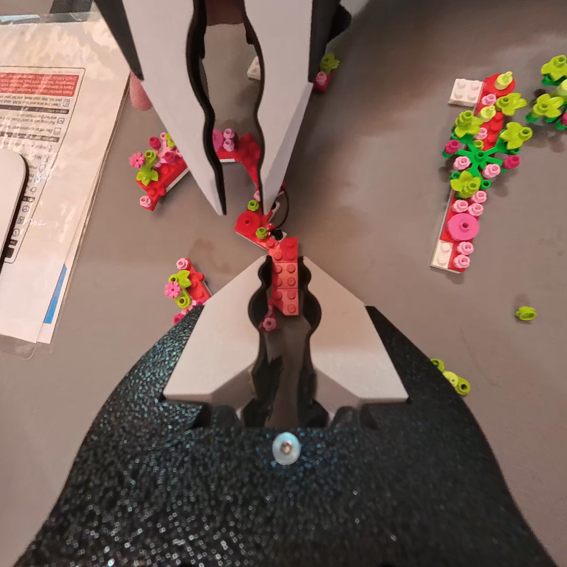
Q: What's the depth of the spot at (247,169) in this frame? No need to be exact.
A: Somewhere near 16 centimetres.
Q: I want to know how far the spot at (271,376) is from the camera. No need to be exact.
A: Depth: 14 centimetres.
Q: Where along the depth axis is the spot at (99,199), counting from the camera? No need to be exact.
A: It's 19 centimetres away.
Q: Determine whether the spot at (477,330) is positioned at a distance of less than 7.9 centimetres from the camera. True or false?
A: False.
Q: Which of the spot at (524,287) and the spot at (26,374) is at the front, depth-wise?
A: The spot at (524,287).
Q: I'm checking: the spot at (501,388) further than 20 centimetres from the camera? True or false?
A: False.
